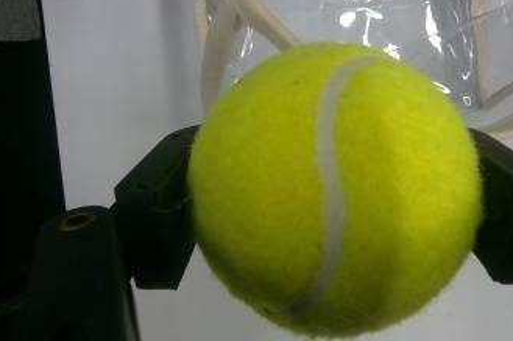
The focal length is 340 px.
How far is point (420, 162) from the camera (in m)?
0.066
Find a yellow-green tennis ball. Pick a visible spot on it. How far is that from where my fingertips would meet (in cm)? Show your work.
Where the fingertips would meet: at (325, 173), depth ≈ 11.2 cm
Yellow-green tennis ball: at (334, 178), depth ≈ 6.2 cm
Ahead = object depth - fingertip depth = 6.2 - 11.2 = -5.0 cm
Right of the fingertips ≈ -0.2 cm
Down from the fingertips ≈ -0.2 cm
Distance = √(ahead² + right² + down²) = √((-5.0)² + (-0.2)² + (-0.2)²) = 5.0 cm
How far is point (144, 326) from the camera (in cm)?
30.1
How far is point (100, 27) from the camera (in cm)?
31.2
